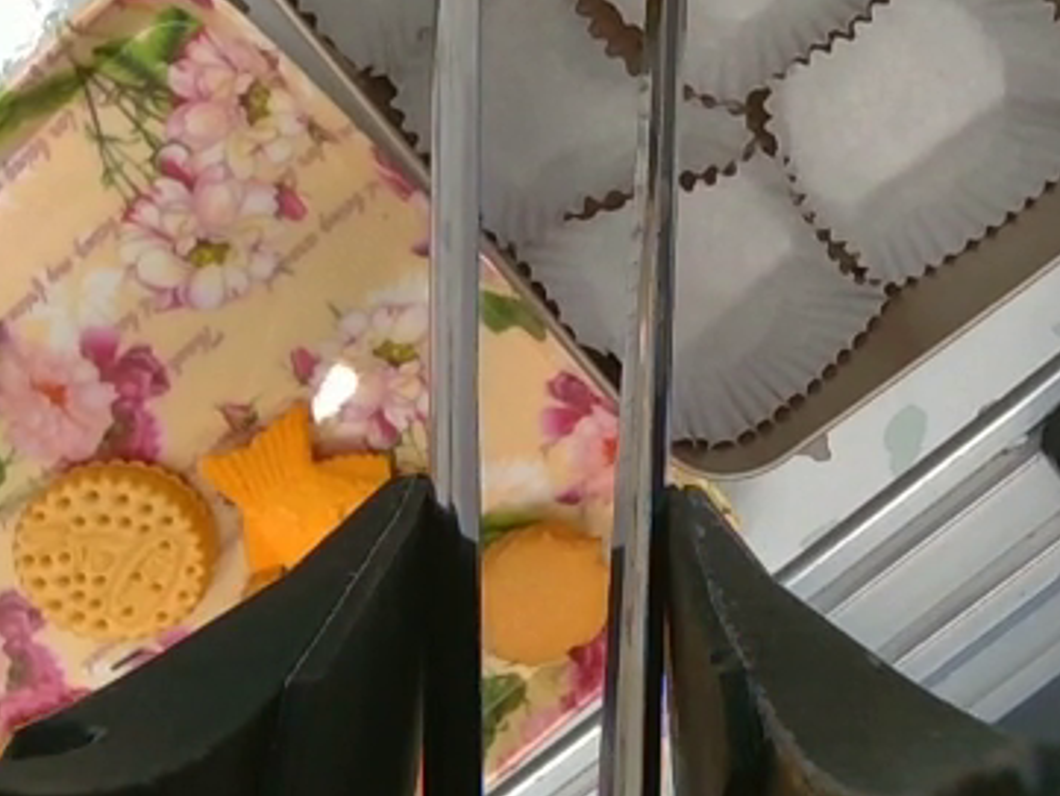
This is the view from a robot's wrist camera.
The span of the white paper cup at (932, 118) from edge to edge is 0.07 m.
